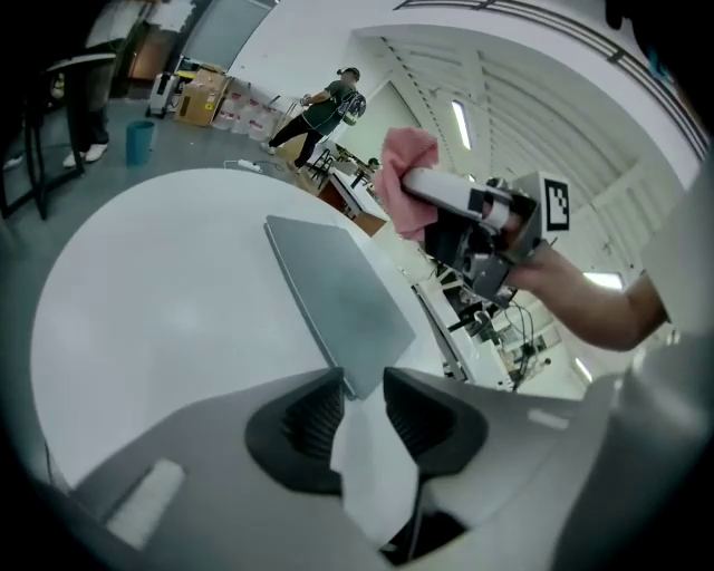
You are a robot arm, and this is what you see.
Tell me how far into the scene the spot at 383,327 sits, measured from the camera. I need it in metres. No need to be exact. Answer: 0.22
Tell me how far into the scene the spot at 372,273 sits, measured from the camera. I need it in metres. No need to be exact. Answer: 0.28
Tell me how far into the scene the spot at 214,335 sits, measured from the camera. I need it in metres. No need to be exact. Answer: 0.10
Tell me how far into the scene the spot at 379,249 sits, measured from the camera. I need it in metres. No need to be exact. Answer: 0.40
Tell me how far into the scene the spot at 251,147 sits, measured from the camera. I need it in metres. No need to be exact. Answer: 1.63
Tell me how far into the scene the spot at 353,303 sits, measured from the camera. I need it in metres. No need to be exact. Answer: 0.21
